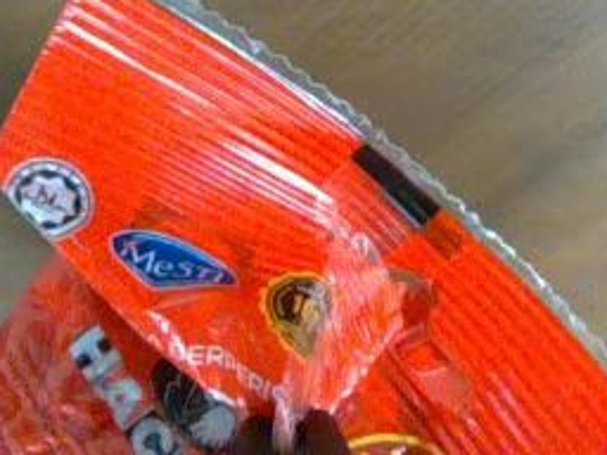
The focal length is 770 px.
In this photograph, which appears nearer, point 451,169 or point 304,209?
point 304,209

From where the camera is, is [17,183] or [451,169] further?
[451,169]

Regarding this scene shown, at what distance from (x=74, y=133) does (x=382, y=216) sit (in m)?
0.047

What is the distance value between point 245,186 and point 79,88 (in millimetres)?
28

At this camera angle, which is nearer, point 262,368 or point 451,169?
point 262,368

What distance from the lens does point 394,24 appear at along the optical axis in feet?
0.453

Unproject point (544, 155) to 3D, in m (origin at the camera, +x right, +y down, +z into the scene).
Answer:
(0.044, -0.013, 0.141)

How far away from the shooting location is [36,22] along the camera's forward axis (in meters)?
0.150

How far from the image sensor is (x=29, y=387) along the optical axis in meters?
0.127

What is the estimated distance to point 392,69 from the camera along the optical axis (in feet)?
0.462

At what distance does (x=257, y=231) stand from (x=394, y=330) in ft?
0.080

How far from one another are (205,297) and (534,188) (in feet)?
0.217

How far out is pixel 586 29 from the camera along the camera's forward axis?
13.3 centimetres

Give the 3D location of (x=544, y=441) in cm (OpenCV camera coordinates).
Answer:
(3.2, 2.8, 10.3)

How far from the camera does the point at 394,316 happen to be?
10.5cm

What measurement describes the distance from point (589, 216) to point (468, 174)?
2.3cm

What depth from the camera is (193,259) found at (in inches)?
4.52

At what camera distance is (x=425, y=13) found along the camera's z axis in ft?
0.448

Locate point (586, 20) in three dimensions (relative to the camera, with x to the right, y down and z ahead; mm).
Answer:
(49, -36, 132)

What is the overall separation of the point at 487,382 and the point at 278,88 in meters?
0.048

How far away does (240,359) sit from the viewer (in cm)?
11.4
